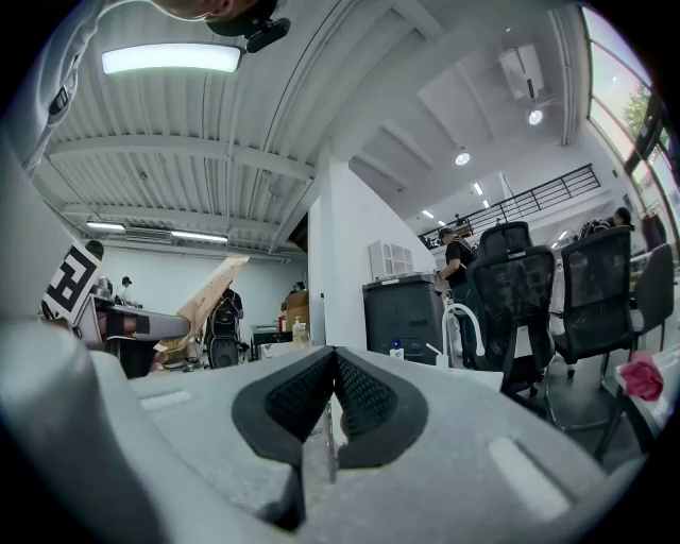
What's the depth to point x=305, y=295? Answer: About 2.13 metres from the camera.
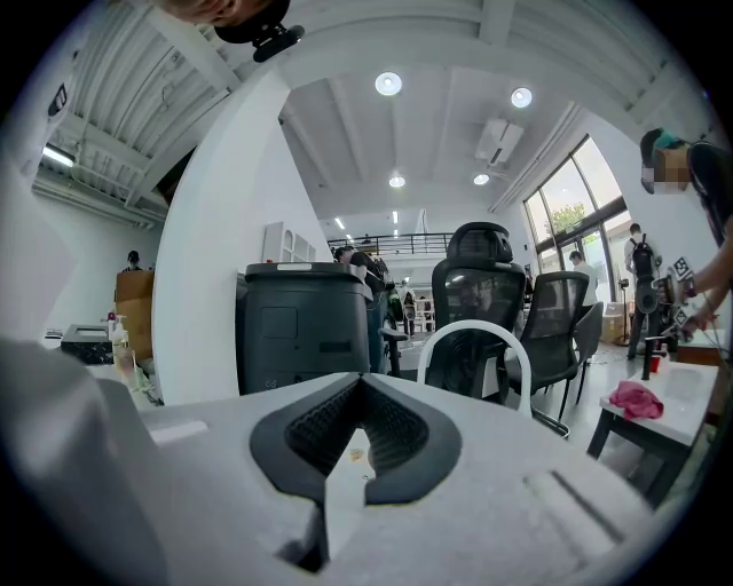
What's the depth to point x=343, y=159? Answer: About 4.94 metres from the camera.
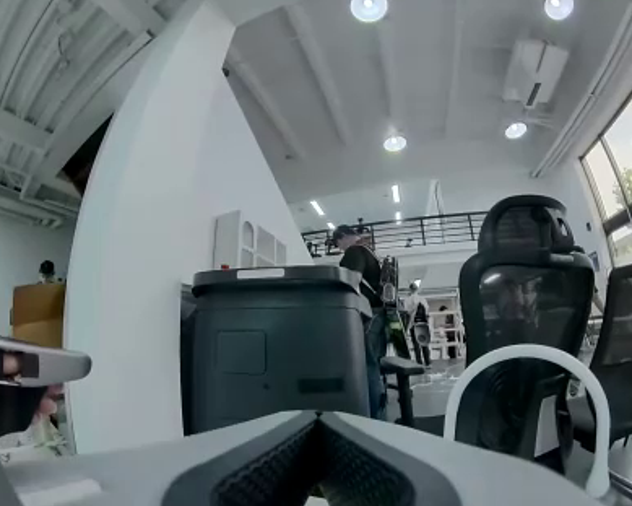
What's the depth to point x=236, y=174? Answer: About 2.60 metres from the camera.
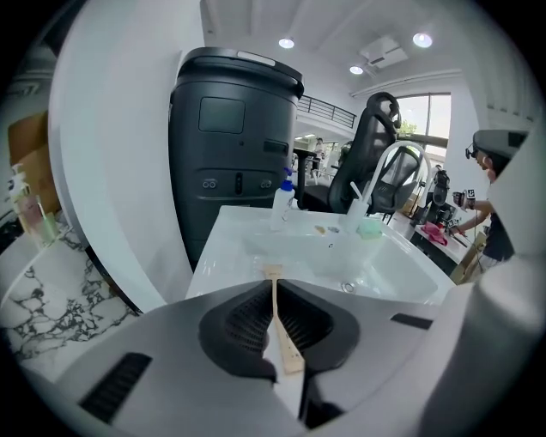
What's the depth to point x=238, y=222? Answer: About 0.35 metres from the camera.
